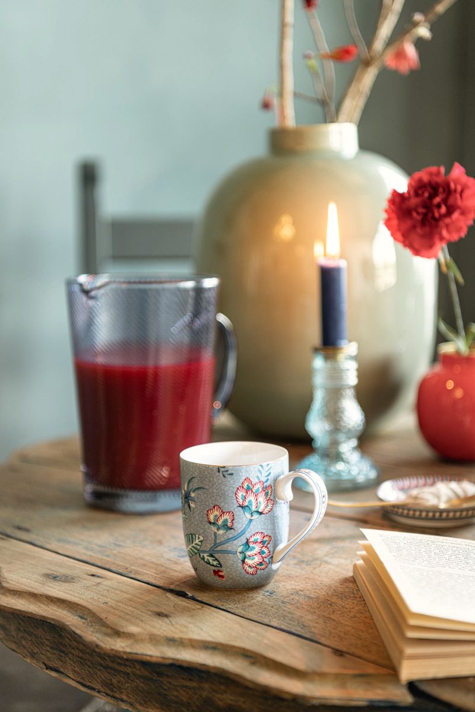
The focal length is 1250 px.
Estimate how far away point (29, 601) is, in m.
0.889
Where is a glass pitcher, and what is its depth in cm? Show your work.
Position in the image: (145, 381)
Edge pixels: (132, 511), (154, 278)
Apparent span = √((154 - 132)² + (511 - 278)²) = 234 px
Physical span ≈ 19.7 cm
Depth = focal length · physical span / apparent span = 1250 · 19.7 / 234 = 105.2 cm
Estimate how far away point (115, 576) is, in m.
0.920
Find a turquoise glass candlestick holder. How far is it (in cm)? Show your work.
Position in the image: (336, 423)
Edge pixels: (332, 346), (341, 490)
Apparent span = √((341 - 332)² + (490 - 346)²) = 144 px
Physical span ≈ 12.8 cm
Depth = focal length · physical span / apparent span = 1250 · 12.8 / 144 = 111.1 cm
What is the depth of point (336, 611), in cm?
85.6
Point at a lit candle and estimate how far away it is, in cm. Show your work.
Position in the image: (332, 284)
Edge pixels: (331, 203), (335, 345)
Apparent span = √((335 - 331)² + (345 - 203)²) = 142 px
Physical span ≈ 12.3 cm
Depth = focal length · physical span / apparent span = 1250 · 12.3 / 142 = 108.3 cm
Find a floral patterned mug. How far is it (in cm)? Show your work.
Position in the image: (240, 510)
Edge pixels: (234, 587), (246, 442)
Apparent span = √((246 - 234)² + (587 - 442)²) = 145 px
Physical span ≈ 10.2 cm
Depth = focal length · physical span / apparent span = 1250 · 10.2 / 145 = 87.9 cm
